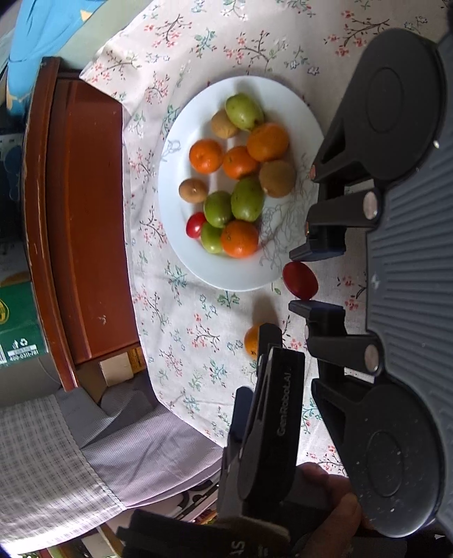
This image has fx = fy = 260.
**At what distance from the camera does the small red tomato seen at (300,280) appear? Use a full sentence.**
Along the camera's viewing axis, the small red tomato seen at (300,280) is 13.9 cm out.

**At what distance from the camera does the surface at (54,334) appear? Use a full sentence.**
Along the camera's viewing axis, the surface at (54,334) is 28.6 cm out.

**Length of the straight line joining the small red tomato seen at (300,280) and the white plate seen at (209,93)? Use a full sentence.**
A straight line from the small red tomato seen at (300,280) to the white plate seen at (209,93) would be 20.4 cm long.

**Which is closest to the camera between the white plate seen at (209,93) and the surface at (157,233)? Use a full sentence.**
Looking at the white plate seen at (209,93) and the surface at (157,233), what sits nearer the lens is the white plate seen at (209,93).

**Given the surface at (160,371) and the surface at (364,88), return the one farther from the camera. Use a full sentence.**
Between the surface at (160,371) and the surface at (364,88), the more distant from the lens is the surface at (160,371).

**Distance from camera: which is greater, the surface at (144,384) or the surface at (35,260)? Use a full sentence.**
As for the surface at (144,384) and the surface at (35,260), the farther away is the surface at (144,384).

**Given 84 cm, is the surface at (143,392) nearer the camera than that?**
Yes.

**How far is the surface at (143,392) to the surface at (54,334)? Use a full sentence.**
The vector from the surface at (143,392) to the surface at (54,334) has a length of 33.6 cm.

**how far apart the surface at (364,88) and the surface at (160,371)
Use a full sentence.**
The actual distance between the surface at (364,88) and the surface at (160,371) is close to 45.0 cm.

